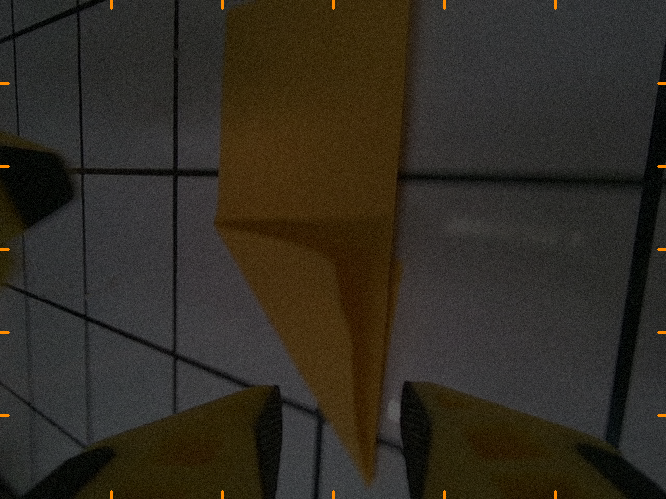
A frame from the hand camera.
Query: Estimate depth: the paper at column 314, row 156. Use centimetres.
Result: 16.4 centimetres
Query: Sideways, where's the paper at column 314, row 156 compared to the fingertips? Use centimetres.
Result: 1.0 centimetres to the left
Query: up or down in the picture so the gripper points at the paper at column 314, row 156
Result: up
